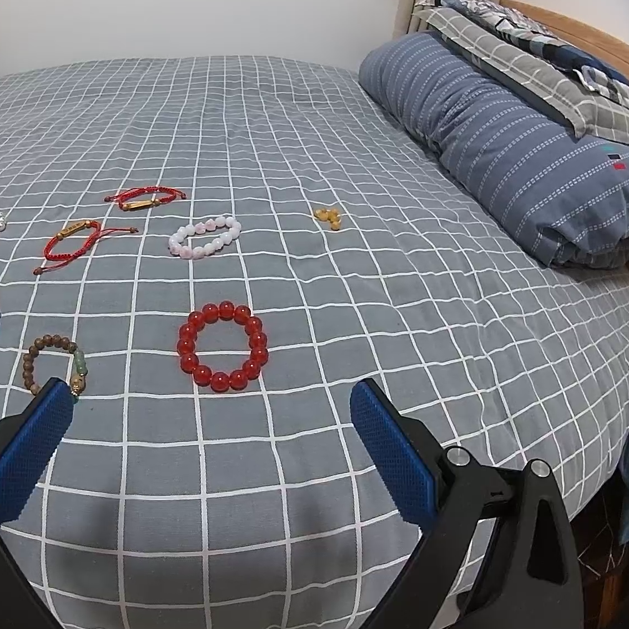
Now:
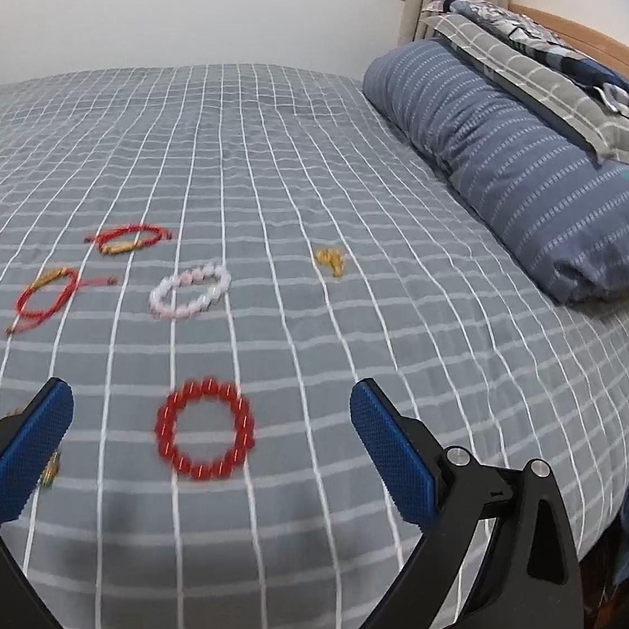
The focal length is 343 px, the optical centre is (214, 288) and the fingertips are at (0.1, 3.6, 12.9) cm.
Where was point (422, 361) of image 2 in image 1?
[416, 301]
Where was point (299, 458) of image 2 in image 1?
[308, 375]
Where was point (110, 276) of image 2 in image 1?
[131, 227]
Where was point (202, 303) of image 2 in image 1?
[217, 245]
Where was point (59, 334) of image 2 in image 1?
[85, 273]
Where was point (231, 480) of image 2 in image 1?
[247, 389]
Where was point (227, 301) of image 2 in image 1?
[238, 246]
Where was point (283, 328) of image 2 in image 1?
[289, 268]
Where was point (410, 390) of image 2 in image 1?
[406, 322]
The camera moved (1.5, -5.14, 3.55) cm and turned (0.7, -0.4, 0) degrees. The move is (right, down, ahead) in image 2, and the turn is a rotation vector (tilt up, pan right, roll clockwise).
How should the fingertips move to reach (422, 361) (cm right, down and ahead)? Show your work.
In image 1: (416, 301)
Lens distortion: too large to triangulate
Depth by eye ≈ 26.6 cm
Right of the camera ≈ 18.9 cm
Down from the camera ≈ 6.6 cm
Offset = (right, down, depth) - fingertips = (18.9, 6.6, 26.6) - (0.1, 3.6, 12.9) = (18.8, 3.0, 13.7) cm
Would closing now pinch that exact spot? no
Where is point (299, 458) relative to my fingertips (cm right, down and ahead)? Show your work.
In image 1: (308, 375)
Lens distortion: too large to triangulate
Depth by eye ≈ 21.2 cm
Right of the camera ≈ 5.9 cm
Down from the camera ≈ 11.8 cm
Offset = (right, down, depth) - fingertips = (5.9, 11.8, 21.2) - (0.1, 3.6, 12.9) = (5.8, 8.2, 8.3) cm
Would closing now pinch that exact spot? no
